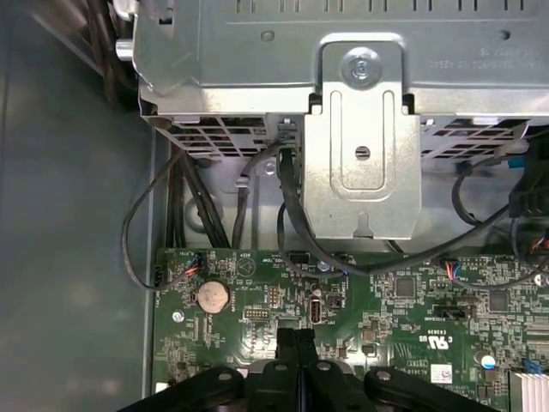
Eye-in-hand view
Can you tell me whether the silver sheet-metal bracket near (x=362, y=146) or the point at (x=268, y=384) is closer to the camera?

The point at (x=268, y=384)

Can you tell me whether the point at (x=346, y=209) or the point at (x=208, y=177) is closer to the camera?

The point at (x=346, y=209)

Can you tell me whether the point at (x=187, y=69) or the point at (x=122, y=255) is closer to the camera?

The point at (x=187, y=69)

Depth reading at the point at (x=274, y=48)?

Around 14.7 cm

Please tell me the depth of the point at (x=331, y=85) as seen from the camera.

Around 14.4 cm

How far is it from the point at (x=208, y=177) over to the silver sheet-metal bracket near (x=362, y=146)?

Around 13.3 cm

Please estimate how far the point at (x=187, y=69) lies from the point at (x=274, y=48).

Around 4.0 cm

